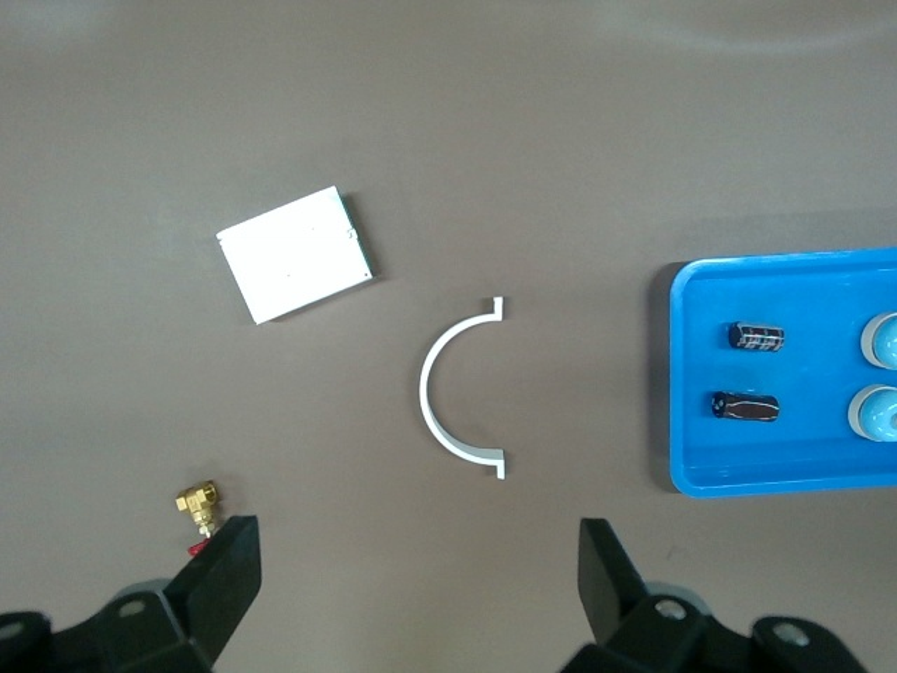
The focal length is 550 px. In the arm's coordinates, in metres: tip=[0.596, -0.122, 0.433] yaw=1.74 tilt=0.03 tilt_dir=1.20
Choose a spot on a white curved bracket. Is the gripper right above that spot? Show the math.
White curved bracket: at (484, 456)
Spot straight below the gripper: (433, 360)
Error right in the image ≈ 0.053 m
Error up in the image ≈ -0.109 m
Image right, in the arm's axes = (cos(yaw), sin(yaw)) = (cos(1.74), sin(1.74)) = (-0.168, 0.986)
Image up, in the arm's axes = (-sin(yaw), cos(yaw)) = (-0.986, -0.168)
Move = error right × image right + error up × image up = 0.053 × (-0.168, 0.986) + (-0.109) × (-0.986, -0.168) = (0.099, 0.071) m
New position = tip + move = (0.596, -0.122) + (0.099, 0.071) = (0.695, -0.051) m
Distance to move = √(0.099² + 0.071²) = 0.122 m
Lined up (within 0.02 m)? 0.122 ≥ 0.02, so no
